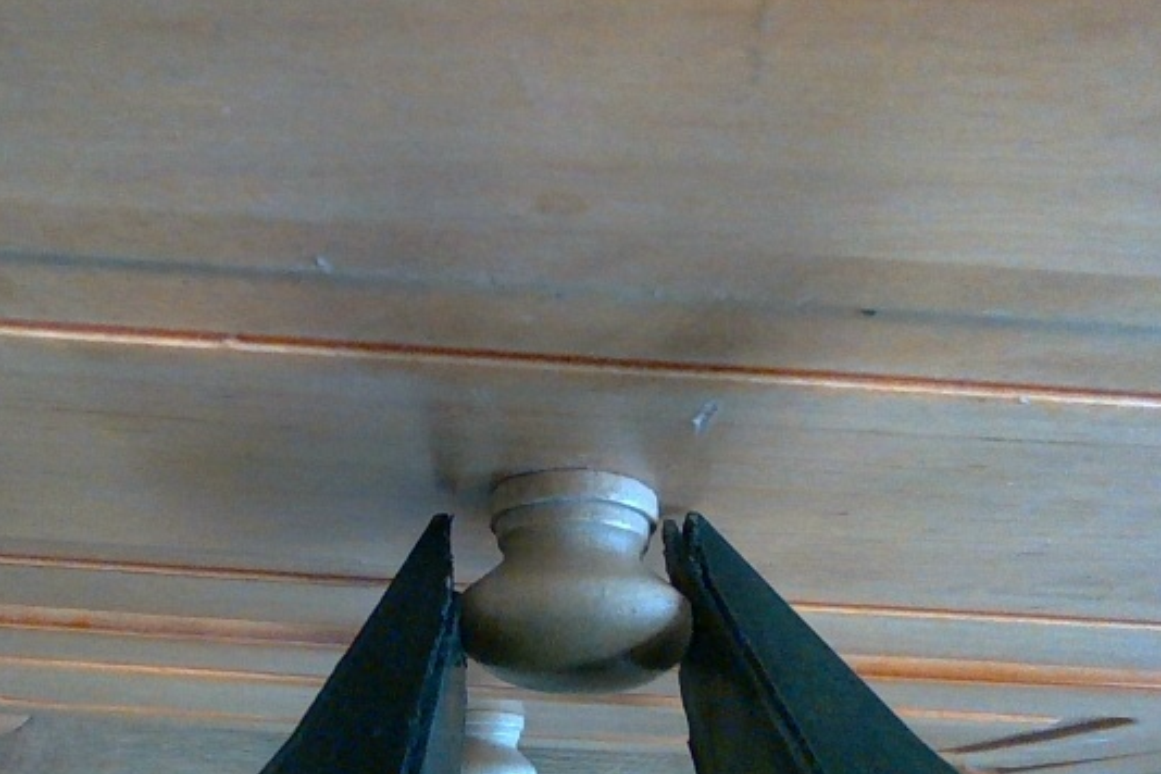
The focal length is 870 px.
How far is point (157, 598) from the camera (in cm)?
13.6
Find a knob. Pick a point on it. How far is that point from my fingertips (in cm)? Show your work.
Where the fingertips would meet: pixel (543, 539), depth ~ 10.0 cm
Knob: pixel (572, 616), depth ~ 8.0 cm
Forward = object depth - fingertip depth = 8.0 - 10.0 = -2.0 cm
Right of the fingertips ~ 0.1 cm
Down from the fingertips ~ 0.2 cm
Total distance = sqrt(forward**2 + right**2 + down**2) = sqrt((-2.0)**2 + 0.1**2 + 0.2**2) = 2.0 cm
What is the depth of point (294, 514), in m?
0.099
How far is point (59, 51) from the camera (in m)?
0.045
